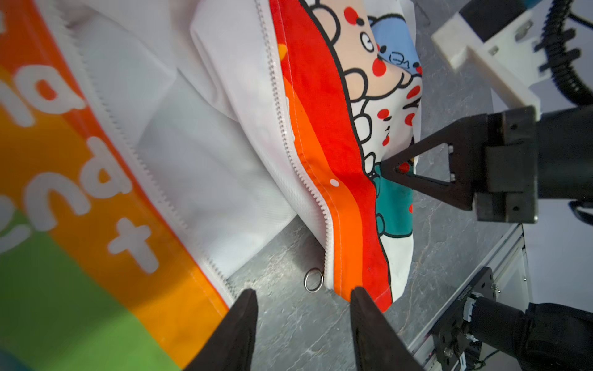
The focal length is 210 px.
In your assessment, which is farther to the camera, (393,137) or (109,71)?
(393,137)

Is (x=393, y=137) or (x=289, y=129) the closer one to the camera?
(x=289, y=129)

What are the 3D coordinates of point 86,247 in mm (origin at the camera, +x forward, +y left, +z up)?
(112, 116, -32)

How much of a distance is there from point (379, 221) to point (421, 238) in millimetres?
133

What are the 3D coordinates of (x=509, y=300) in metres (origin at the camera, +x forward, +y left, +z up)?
(0.451, -0.453, -0.238)

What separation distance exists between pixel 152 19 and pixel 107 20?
0.02m

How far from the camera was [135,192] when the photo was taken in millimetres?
125

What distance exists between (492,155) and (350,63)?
0.11 metres

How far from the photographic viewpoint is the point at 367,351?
2.72 inches

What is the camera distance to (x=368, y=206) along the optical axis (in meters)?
0.18

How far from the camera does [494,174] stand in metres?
0.13

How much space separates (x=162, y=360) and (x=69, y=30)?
0.19 m

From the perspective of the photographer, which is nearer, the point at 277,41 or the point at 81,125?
the point at 81,125

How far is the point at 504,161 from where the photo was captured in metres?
0.13

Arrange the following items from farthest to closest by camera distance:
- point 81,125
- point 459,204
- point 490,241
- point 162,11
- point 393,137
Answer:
point 490,241, point 393,137, point 459,204, point 162,11, point 81,125

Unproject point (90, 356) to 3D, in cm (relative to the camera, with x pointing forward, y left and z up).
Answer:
(11.3, 11.4, -8.8)

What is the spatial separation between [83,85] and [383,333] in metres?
0.18

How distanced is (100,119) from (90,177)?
0.103ft

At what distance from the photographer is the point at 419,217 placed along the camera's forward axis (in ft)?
0.98

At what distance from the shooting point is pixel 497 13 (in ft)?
0.46

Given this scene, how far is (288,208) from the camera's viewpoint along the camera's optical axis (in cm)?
19.1

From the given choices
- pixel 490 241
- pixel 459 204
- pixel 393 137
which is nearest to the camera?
pixel 459 204

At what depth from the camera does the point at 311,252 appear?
20.5cm
